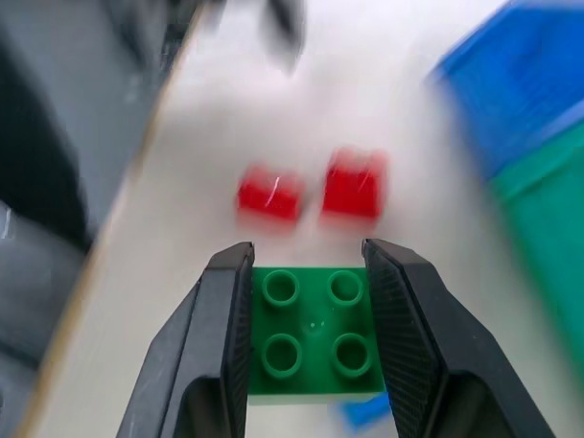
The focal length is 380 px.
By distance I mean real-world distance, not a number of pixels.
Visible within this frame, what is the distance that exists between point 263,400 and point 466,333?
5.0cm

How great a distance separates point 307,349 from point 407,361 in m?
0.027

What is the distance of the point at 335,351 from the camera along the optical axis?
8.6 cm

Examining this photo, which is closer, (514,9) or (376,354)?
(376,354)

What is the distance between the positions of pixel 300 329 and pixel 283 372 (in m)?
0.011

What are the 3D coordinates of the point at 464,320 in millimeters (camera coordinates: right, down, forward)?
(29, 17, 64)

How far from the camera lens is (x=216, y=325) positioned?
0.064 metres

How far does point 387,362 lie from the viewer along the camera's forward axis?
0.078 metres

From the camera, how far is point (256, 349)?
8.7 centimetres

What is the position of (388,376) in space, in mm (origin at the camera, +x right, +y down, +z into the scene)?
(20, 32, 77)

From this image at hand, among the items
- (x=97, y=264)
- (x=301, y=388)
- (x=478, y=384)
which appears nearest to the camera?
(x=478, y=384)

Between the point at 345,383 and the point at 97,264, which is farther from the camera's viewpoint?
the point at 97,264

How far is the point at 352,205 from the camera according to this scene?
196 millimetres

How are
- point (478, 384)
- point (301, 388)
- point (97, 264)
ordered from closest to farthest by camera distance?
point (478, 384)
point (301, 388)
point (97, 264)

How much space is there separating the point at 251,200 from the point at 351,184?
0.052 m

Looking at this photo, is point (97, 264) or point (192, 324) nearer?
point (192, 324)

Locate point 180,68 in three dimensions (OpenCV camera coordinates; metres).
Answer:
(-0.089, -0.121, 0.304)

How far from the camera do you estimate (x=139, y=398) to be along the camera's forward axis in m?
0.056

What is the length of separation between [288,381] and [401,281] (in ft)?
0.115

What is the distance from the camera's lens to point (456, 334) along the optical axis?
0.061m

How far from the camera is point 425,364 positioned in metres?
0.061

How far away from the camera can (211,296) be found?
0.227 ft

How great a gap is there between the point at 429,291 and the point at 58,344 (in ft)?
0.532
